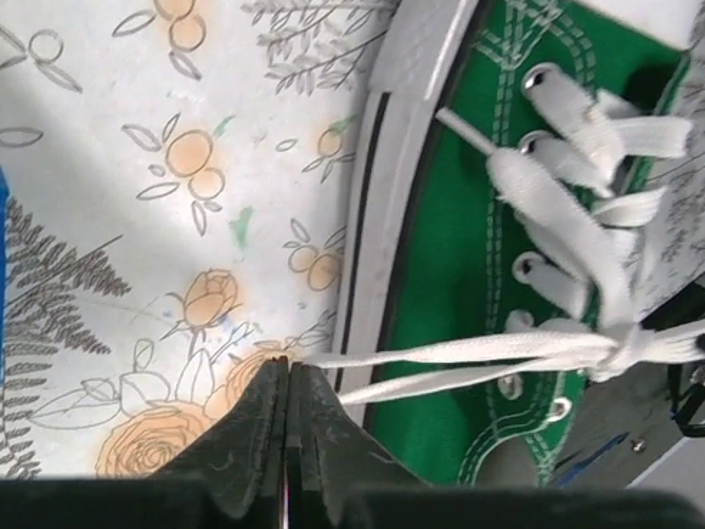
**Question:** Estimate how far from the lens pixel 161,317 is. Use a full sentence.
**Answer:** The camera is separated from pixel 161,317 by 17.5 cm.

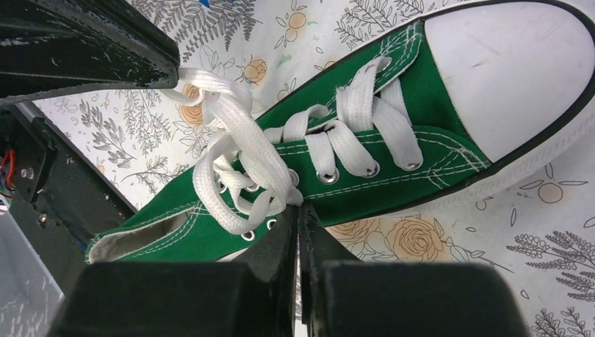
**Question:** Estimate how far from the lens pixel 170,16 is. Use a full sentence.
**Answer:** The camera is separated from pixel 170,16 by 26.1 cm.

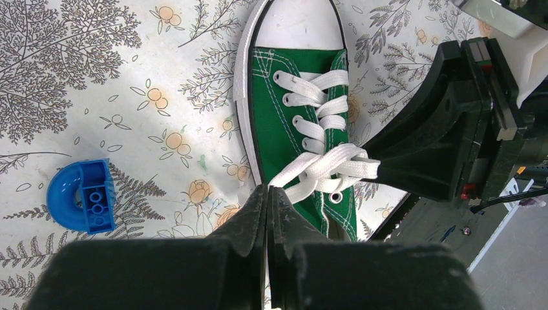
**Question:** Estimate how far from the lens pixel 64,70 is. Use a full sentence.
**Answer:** The camera is separated from pixel 64,70 by 18.7 cm.

